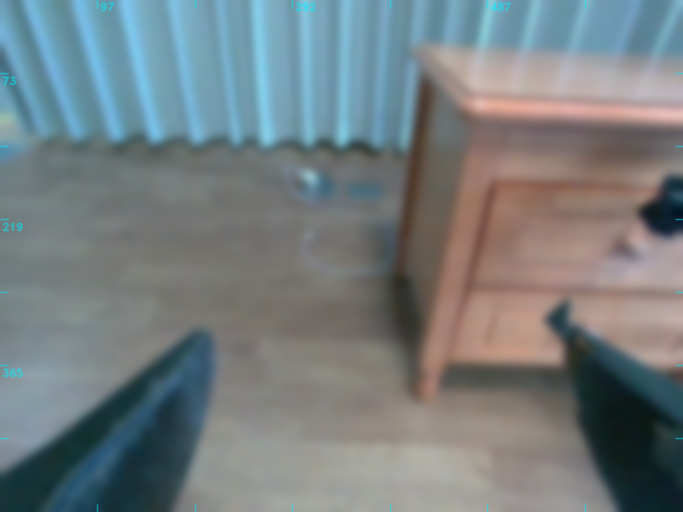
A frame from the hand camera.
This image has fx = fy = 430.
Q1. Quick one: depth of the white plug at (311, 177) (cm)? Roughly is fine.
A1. 147

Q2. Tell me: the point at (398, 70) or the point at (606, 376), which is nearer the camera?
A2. point at (606, 376)

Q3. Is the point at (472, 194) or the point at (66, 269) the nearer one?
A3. point at (472, 194)

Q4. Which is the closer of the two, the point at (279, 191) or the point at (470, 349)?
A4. point at (470, 349)

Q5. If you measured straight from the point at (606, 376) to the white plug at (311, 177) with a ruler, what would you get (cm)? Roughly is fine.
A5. 143

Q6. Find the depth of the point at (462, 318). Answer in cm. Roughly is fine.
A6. 60

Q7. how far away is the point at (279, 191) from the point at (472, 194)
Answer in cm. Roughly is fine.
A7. 103

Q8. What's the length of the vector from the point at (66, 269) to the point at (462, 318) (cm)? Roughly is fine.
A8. 95

